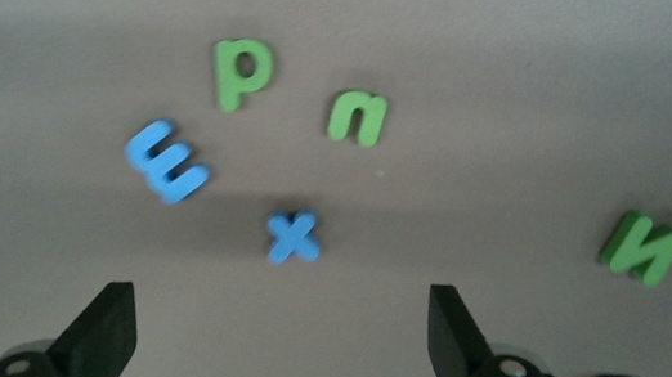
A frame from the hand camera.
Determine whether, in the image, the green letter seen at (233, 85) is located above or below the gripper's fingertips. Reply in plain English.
In the image, the green letter seen at (233, 85) is above the gripper's fingertips.
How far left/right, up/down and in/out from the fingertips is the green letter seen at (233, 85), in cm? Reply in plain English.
To get to the green letter seen at (233, 85): 2.5 centimetres left, 7.4 centimetres up and 6.6 centimetres forward.
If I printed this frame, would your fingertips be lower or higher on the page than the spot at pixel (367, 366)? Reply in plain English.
In the frame, the fingertips appear higher than the spot at pixel (367, 366).
